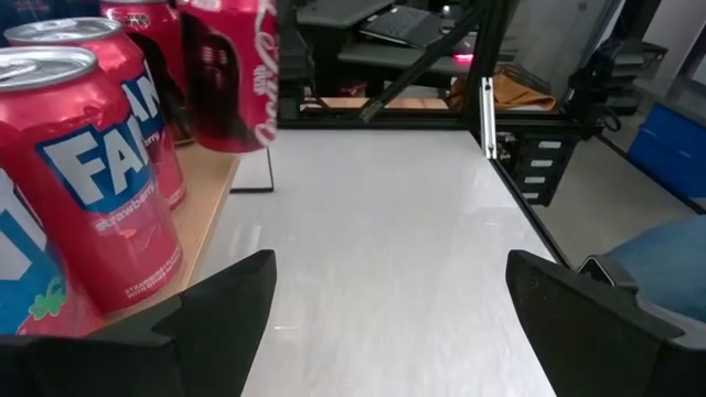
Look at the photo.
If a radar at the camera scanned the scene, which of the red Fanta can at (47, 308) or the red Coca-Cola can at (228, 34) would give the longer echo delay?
the red Coca-Cola can
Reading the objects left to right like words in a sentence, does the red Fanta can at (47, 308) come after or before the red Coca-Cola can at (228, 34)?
before
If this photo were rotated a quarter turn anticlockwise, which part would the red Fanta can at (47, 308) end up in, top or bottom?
bottom
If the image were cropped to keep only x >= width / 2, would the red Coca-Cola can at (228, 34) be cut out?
yes
